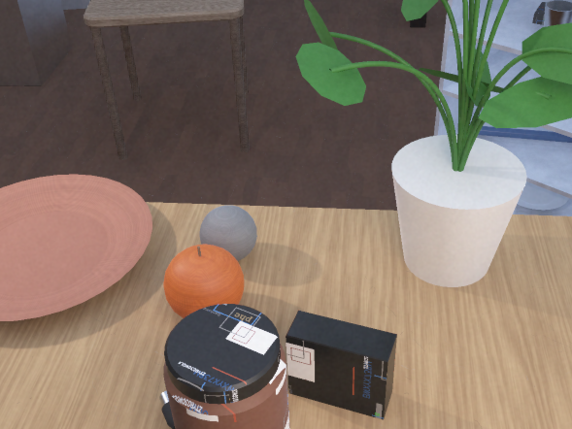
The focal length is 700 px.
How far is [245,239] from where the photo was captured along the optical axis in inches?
26.30

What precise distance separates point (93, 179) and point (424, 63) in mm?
2025

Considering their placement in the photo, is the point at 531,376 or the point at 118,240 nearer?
the point at 531,376

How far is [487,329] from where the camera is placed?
61.5cm

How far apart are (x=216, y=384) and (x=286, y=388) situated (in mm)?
59

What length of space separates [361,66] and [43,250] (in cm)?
40.0

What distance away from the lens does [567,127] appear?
62.71 inches

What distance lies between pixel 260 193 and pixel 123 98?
78.4 cm

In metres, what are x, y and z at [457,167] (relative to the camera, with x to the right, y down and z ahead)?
(0.153, -0.042, 0.621)

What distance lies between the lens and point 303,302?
651mm

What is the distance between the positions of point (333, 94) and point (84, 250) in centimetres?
36.6

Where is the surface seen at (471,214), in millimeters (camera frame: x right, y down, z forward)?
(155, 0, 584)

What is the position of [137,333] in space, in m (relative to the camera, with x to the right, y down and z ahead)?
(-0.134, 0.107, 0.628)

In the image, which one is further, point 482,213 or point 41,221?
point 41,221

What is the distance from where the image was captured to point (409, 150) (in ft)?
2.141

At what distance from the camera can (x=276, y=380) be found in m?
0.427

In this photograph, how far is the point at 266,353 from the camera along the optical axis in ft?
1.380

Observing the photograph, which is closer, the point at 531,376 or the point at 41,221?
the point at 531,376

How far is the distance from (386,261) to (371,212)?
0.265ft

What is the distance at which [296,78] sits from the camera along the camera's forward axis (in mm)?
2549

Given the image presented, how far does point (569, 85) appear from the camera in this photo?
50.9 cm
